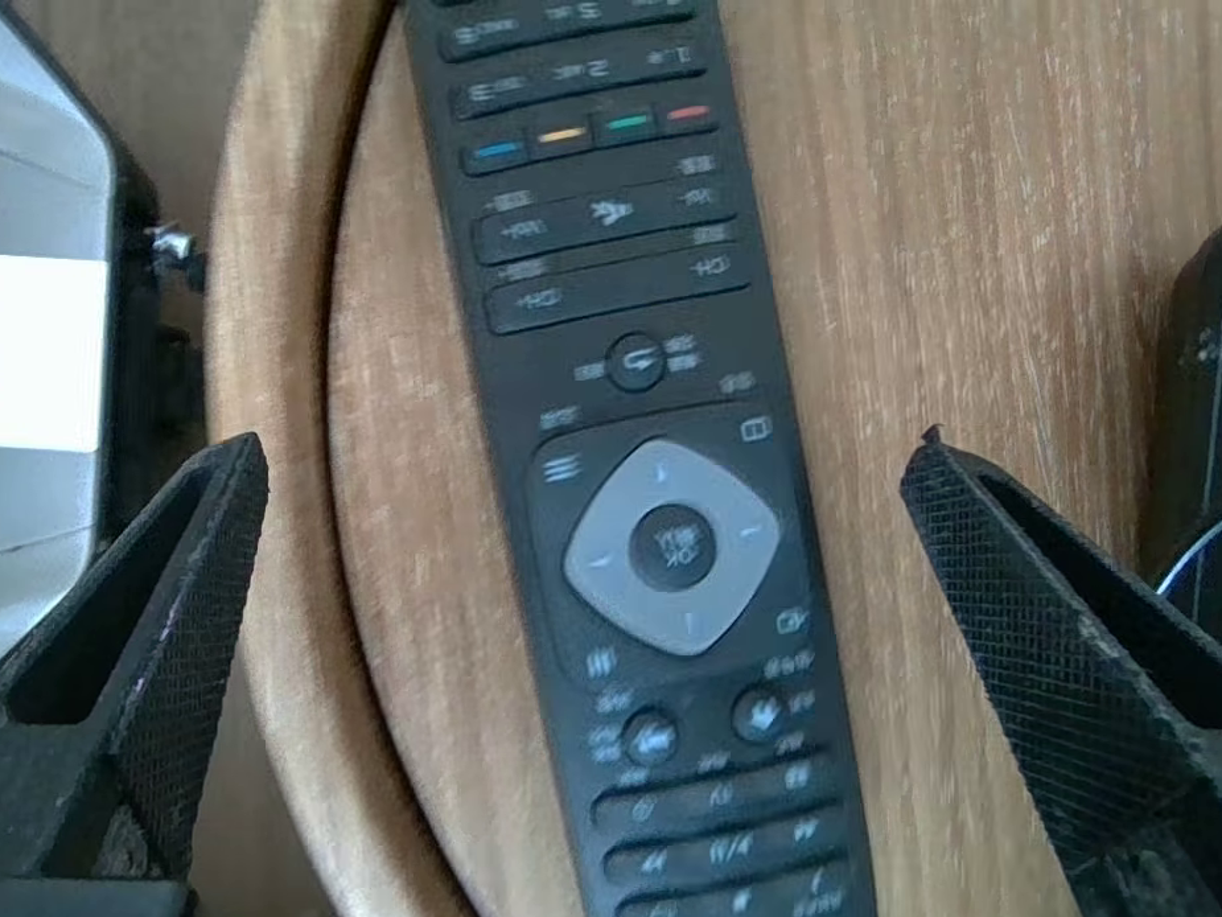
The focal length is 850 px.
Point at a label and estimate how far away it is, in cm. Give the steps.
Position in the image: (13, 308)
Edges: (5, 446), (17, 256)
Apparent span = √((17 − 5)² + (446 − 256)²) = 190 px
Real span ≈ 10.4 cm
Distance from the camera = focal length × real span ÷ apparent span = 850 × 10.4 ÷ 190 = 46.5 cm
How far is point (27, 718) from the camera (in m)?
0.077
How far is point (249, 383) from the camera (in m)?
0.161
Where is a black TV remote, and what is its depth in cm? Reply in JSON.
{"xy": [577, 90], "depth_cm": 15.2}
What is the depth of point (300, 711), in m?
0.164
